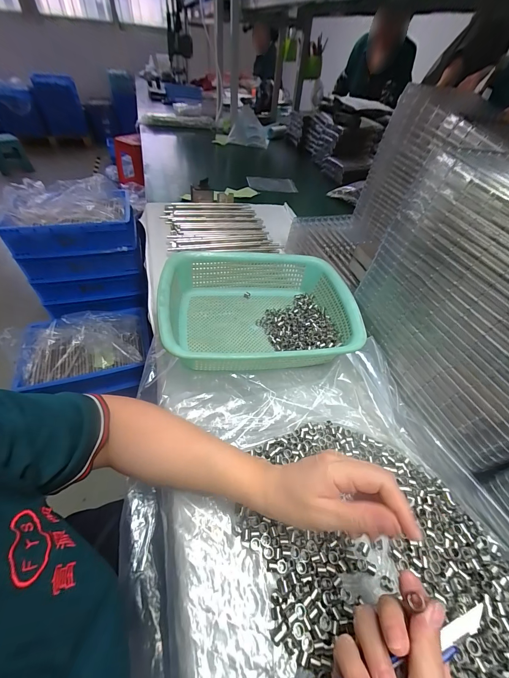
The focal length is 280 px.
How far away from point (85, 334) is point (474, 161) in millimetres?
1083

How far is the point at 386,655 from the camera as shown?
18.0 cm

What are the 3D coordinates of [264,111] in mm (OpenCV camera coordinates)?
(60, -1298, 1572)

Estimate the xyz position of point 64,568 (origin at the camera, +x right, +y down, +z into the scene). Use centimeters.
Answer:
(-14.4, 17.4, 20.9)

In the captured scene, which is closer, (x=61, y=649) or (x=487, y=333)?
(x=61, y=649)

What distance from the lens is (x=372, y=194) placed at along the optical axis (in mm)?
616

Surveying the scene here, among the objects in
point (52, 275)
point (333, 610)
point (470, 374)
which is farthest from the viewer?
point (52, 275)

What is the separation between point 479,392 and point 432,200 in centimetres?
21.8

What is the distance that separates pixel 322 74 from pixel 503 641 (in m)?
1.670

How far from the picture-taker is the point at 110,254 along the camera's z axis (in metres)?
1.028

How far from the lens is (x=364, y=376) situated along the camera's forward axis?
38.2cm

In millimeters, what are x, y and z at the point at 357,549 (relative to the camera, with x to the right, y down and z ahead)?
(106, 216, 282)

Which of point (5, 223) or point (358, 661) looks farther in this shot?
point (5, 223)

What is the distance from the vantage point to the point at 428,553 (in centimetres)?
28.3

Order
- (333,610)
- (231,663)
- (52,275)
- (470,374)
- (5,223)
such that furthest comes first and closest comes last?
1. (52,275)
2. (5,223)
3. (470,374)
4. (333,610)
5. (231,663)

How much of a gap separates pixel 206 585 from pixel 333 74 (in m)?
1.916

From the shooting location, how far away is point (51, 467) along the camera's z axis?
23.9 centimetres

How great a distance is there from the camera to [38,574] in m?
0.192

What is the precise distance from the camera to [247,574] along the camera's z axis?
26.0 centimetres

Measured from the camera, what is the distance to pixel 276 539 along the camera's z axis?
0.277 m

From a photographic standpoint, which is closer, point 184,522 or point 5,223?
point 184,522

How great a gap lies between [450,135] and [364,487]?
54.1cm

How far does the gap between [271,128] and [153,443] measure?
1673mm
